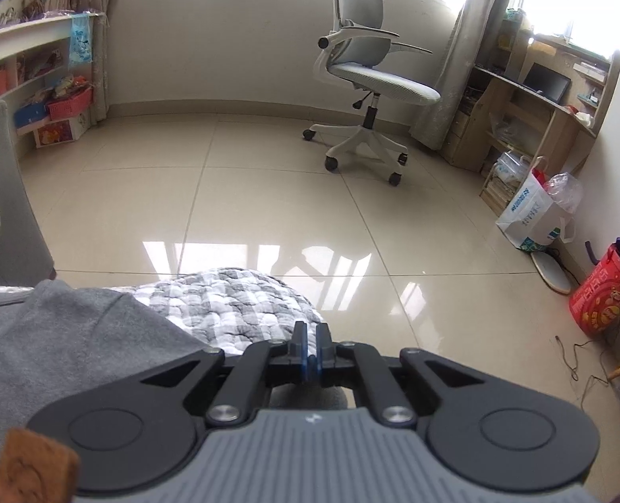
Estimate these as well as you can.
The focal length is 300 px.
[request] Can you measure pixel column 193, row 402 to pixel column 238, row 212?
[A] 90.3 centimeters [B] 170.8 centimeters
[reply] A
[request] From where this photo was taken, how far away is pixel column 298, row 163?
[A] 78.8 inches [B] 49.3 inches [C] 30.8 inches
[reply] B
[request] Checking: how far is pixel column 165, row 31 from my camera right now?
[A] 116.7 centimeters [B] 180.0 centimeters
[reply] A
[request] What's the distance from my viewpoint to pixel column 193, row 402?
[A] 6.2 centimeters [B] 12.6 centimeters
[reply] A
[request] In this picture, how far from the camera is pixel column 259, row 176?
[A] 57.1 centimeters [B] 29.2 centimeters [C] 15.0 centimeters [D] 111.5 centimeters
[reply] D
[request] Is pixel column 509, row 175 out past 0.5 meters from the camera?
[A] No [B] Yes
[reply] B
